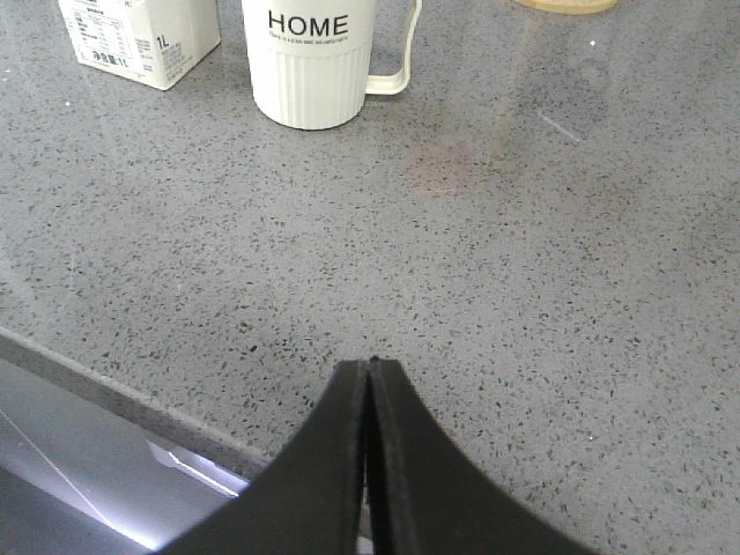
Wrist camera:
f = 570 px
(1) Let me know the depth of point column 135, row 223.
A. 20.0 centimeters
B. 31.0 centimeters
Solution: B. 31.0 centimeters
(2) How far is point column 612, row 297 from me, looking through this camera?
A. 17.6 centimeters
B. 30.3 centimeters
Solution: B. 30.3 centimeters
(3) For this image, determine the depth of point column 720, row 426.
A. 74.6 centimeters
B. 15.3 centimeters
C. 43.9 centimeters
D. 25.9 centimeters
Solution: D. 25.9 centimeters
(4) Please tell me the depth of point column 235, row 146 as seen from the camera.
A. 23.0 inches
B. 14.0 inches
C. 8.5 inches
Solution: B. 14.0 inches
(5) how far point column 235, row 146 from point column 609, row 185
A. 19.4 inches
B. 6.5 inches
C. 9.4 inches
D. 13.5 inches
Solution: C. 9.4 inches
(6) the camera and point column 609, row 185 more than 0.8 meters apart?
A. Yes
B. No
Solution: B. No
